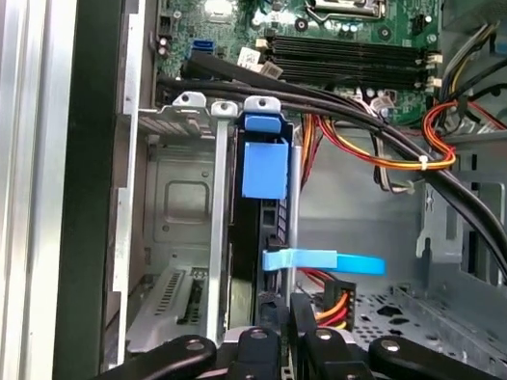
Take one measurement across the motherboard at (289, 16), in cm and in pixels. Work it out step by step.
Physical size: about 24.6 cm
Edge pixels: (159, 10), (438, 23)
Size in the image = sqrt((438 - 159)^2 + (23 - 10)^2) = 279 px
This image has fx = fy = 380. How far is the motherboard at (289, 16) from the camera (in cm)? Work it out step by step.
Depth = focal length * physical size / size in the image = 380 * 24.6 / 279 = 33.5 cm
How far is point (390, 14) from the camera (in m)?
0.34
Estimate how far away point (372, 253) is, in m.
0.34
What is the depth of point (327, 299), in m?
0.19
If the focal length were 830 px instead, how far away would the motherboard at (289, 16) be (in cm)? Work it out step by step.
Depth = focal length * physical size / size in the image = 830 * 24.6 / 279 = 73.2 cm
